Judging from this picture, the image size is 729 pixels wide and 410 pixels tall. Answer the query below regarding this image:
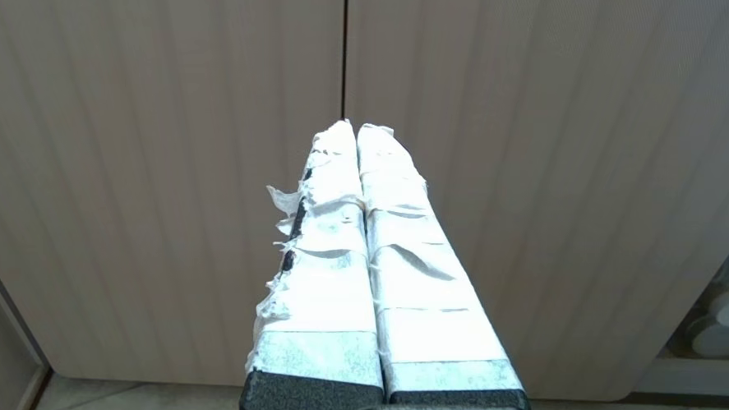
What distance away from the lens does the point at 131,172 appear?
49.8 cm

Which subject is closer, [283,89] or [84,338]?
[283,89]

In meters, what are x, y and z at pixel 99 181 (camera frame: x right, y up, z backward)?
(-0.261, 0.023, -0.502)

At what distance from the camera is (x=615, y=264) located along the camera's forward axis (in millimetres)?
616

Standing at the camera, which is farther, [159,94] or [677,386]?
[677,386]

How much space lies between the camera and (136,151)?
482 millimetres

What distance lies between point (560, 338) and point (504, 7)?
1.504ft

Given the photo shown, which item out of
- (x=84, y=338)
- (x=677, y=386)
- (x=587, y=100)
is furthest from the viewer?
(x=677, y=386)

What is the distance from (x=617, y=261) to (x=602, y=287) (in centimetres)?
4.6

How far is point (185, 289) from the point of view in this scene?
0.62 m

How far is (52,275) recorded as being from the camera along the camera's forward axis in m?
0.59

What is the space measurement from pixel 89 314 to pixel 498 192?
50.5 centimetres

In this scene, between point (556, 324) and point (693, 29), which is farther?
point (556, 324)

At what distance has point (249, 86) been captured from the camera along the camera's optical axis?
44.3 centimetres

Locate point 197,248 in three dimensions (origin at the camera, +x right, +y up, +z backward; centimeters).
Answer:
(-18.3, -4.7, -57.3)

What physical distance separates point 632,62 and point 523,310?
13.02 inches

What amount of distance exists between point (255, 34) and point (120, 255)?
1.026ft

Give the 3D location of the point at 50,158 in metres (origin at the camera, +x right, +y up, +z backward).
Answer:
(-0.299, 0.044, -0.480)

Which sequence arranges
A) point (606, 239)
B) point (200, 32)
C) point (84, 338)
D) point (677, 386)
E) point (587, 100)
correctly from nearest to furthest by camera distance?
point (200, 32) → point (587, 100) → point (606, 239) → point (84, 338) → point (677, 386)

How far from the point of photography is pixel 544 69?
1.469 feet

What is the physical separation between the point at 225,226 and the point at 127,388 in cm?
45.1

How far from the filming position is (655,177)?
1.745 feet

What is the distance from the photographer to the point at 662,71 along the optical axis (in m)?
0.45
